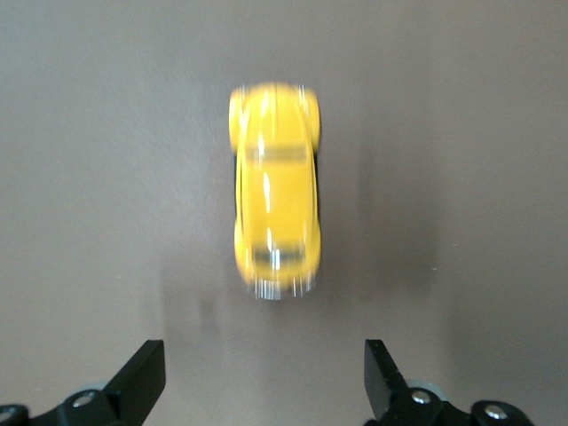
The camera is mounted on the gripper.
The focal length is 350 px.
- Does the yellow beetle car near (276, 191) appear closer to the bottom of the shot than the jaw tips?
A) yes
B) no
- B
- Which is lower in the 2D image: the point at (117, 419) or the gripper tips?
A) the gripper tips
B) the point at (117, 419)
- B
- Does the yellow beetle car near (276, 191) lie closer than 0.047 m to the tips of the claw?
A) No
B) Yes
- A
